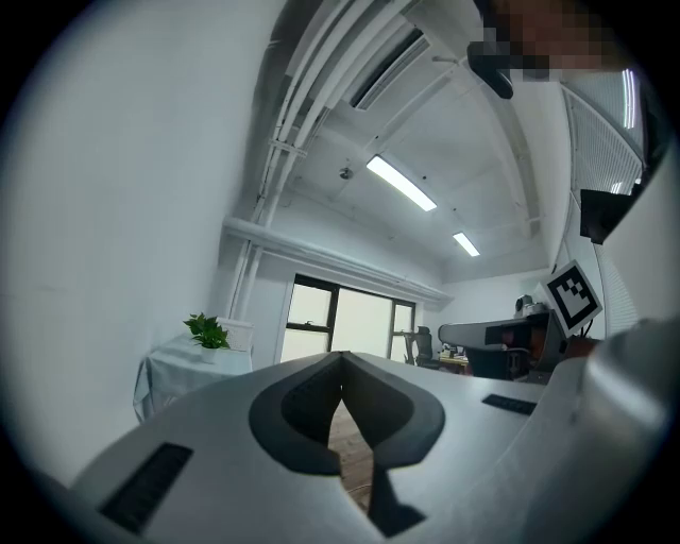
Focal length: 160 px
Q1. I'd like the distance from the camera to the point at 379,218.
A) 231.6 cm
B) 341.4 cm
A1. B) 341.4 cm

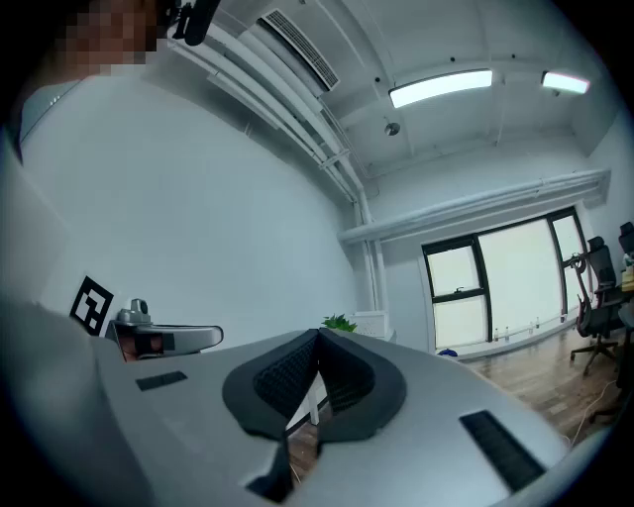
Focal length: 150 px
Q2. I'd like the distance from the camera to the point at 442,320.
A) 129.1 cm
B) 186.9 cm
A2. B) 186.9 cm

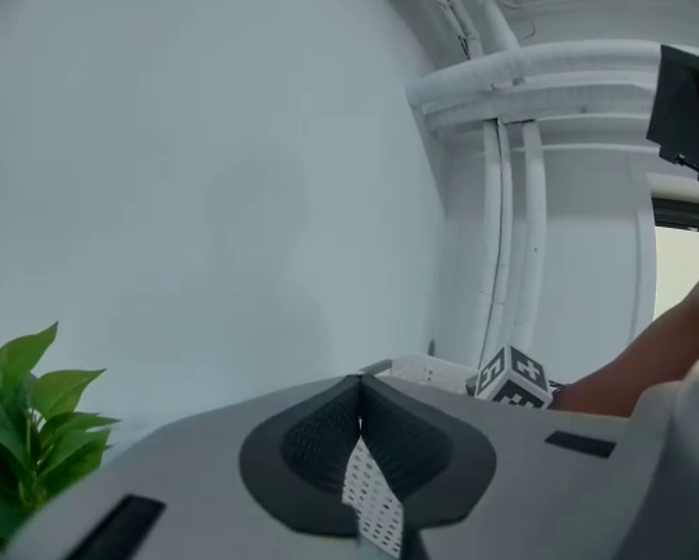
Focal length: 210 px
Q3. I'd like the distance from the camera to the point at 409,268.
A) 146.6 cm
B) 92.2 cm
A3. B) 92.2 cm

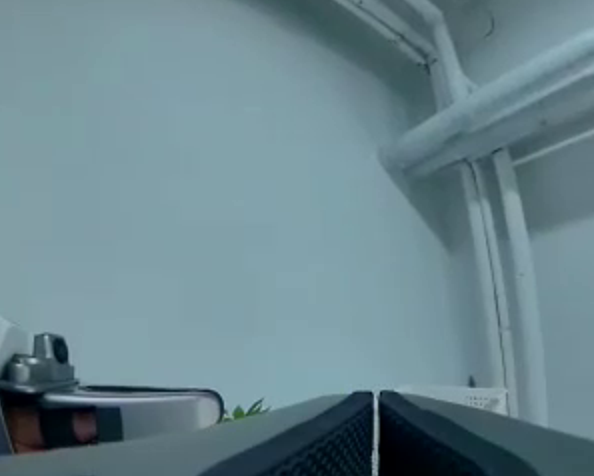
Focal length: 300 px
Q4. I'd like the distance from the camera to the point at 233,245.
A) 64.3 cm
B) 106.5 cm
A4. B) 106.5 cm

